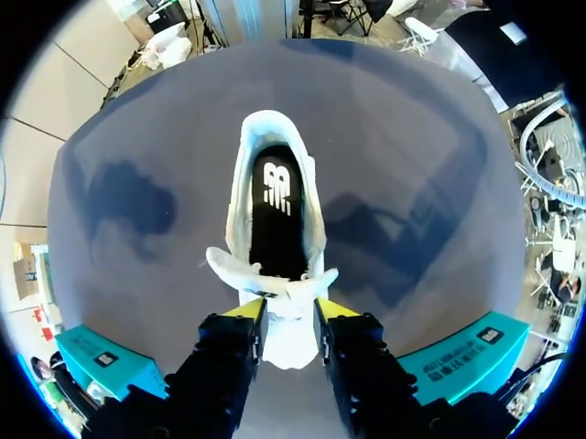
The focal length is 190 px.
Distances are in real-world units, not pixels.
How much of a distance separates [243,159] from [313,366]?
301 mm

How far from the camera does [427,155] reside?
0.254m

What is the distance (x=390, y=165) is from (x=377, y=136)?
0.049 m

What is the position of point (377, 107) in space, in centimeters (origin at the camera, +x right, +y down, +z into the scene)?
(14.5, -19.6, 25.9)

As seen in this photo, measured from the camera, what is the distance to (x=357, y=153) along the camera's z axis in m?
0.255

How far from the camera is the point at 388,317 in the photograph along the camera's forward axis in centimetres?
24.2

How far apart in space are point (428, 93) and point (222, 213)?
464 mm

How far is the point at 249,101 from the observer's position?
0.859 ft

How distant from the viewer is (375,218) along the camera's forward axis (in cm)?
25.0

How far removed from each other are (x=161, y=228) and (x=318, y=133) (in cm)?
27.9

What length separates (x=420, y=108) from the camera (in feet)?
0.848

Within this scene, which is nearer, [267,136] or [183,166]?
[267,136]

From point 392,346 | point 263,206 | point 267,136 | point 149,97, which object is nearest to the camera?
point 267,136

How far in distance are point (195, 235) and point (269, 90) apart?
0.258 meters

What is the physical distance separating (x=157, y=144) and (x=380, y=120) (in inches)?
15.09

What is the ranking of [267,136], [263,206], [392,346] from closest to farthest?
[267,136] → [263,206] → [392,346]

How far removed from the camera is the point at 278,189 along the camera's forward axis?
21.0 cm

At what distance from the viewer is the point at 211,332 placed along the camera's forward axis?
75mm

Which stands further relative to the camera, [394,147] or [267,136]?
[394,147]

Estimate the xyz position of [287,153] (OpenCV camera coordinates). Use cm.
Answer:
(-0.5, -7.8, 20.4)

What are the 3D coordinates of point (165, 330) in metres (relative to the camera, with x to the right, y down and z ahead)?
(-0.220, 0.186, 0.246)

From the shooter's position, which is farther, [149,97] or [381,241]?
[149,97]

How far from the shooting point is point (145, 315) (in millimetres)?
248
